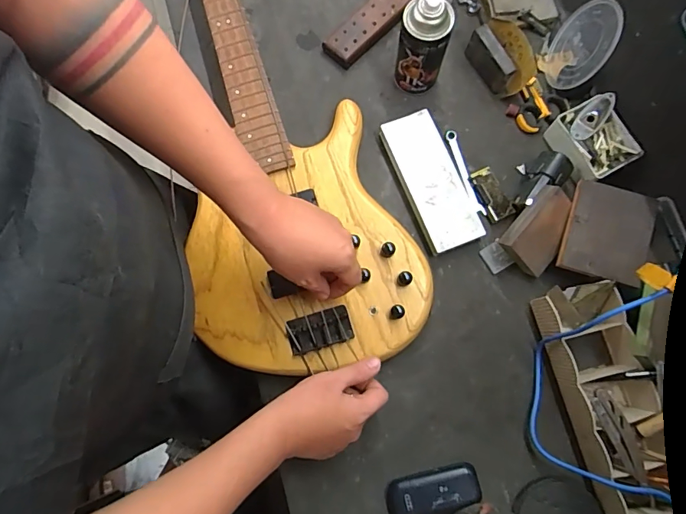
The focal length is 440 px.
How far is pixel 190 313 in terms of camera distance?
16.84 inches

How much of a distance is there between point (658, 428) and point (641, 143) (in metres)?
0.359

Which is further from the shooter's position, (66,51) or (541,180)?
(541,180)

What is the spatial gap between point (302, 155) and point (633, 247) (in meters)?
0.440

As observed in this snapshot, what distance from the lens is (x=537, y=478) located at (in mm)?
547

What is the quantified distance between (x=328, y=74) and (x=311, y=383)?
0.453 m

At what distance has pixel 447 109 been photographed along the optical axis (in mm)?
652

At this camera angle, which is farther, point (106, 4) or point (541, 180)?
point (541, 180)

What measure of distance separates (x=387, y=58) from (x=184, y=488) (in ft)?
2.028

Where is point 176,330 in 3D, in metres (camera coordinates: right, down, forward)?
(-0.149, 0.066, 0.390)

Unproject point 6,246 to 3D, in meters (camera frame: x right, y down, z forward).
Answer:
(-0.153, -0.005, 0.198)

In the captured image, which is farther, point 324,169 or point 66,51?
point 324,169

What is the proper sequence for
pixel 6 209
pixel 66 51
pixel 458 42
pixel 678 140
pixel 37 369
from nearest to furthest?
pixel 37 369 → pixel 6 209 → pixel 66 51 → pixel 678 140 → pixel 458 42

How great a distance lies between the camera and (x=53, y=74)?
32.0cm

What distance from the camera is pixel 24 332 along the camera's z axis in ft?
0.602

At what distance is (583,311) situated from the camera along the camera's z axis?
0.546 m

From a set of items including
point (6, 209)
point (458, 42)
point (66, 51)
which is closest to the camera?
point (6, 209)

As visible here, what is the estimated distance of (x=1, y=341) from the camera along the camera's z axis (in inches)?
6.87

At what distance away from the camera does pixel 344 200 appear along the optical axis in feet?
1.913

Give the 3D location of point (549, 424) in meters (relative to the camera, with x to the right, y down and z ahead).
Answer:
(0.267, 0.217, 0.565)

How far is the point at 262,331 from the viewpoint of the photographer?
55.4cm

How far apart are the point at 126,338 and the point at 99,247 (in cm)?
8.7

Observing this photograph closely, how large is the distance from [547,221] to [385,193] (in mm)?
219
